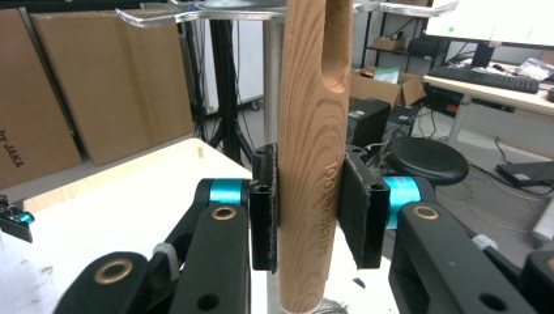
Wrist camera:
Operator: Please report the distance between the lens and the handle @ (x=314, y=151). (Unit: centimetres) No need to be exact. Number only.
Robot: 9
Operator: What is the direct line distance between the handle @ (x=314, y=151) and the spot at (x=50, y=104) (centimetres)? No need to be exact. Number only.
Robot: 213
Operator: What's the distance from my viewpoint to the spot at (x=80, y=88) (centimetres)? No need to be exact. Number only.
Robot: 169
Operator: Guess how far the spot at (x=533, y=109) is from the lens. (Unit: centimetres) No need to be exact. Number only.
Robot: 109
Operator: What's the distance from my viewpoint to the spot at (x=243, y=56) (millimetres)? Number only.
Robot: 2458
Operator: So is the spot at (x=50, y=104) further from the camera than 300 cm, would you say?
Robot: no
